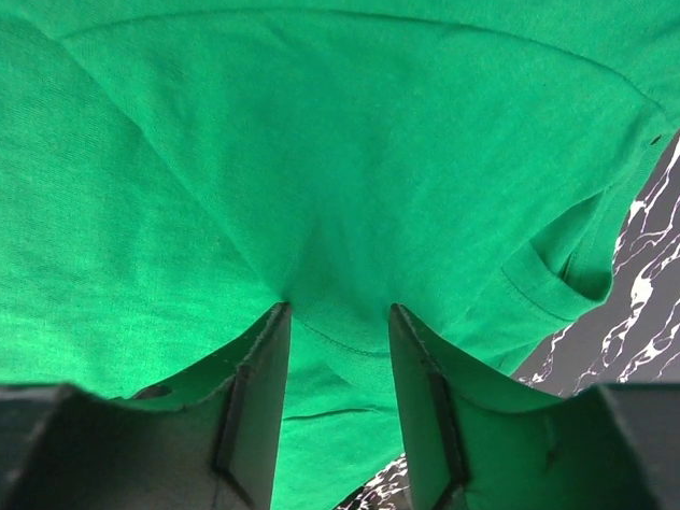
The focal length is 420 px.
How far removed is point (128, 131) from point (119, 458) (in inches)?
4.11

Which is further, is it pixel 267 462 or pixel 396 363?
pixel 396 363

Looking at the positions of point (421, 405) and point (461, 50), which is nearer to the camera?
point (421, 405)

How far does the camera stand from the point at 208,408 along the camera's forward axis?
0.063m

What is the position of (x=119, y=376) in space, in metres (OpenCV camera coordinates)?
(-0.088, 0.049, 0.168)

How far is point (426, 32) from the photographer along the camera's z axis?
0.122 meters

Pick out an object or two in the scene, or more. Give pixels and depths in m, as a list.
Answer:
- cloth [317, 136]: 0.133 m

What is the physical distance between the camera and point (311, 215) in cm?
14.7

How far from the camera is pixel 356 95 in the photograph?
0.425ft

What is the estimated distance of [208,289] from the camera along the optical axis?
6.22 inches

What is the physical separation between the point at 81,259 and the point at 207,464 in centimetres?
10.7

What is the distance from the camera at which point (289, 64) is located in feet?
0.389

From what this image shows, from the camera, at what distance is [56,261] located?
5.34 inches

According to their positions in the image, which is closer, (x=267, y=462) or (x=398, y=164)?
(x=267, y=462)

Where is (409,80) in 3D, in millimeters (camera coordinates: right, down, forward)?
(22, -54, 130)

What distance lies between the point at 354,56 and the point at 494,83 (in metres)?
0.048

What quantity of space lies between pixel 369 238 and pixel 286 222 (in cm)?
3.3

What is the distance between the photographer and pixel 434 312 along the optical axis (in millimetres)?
188
